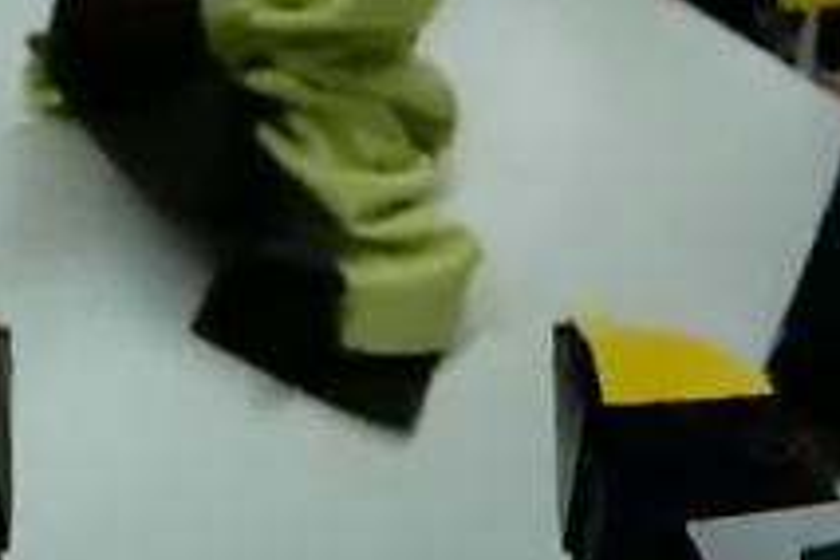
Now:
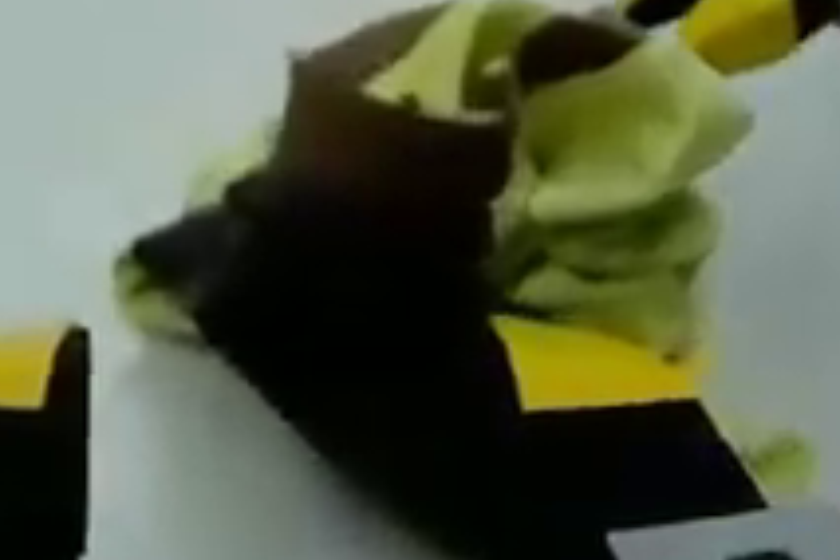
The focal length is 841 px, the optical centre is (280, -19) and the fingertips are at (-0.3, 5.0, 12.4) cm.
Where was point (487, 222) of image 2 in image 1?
[199, 8]
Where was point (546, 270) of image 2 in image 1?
[273, 71]
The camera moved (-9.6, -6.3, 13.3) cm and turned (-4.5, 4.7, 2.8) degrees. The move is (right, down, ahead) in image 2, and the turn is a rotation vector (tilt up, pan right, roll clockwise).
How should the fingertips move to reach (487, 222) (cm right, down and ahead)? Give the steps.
In image 1: (199, 8)
Lens distortion: small
With the camera's turn undone = (199, 8) rotated by (4.5, -4.7, -2.8) degrees = (128, -52)
Shift in x = 128 − 487 = -359 px
Pixels from centre = 128 − 280 = -152 px
Depth = (focal length × move right − pixels from centre × move ahead) / shift = (841 × (-9.6) − (-152) × 13.3) / (-359) = (-8073.6 − (-2021.6)) / (-359) = -6052 / (-359) = 16.9 cm
Right of the camera ≈ 4.4 cm
Down from the camera ≈ 5.1 cm
Offset = (right, down, depth) − fingertips = (4.4, 5.1, 16.9) − (-0.3, 5.0, 12.4) = (4.7, 0.1, 4.5) cm
Between the fingers? no
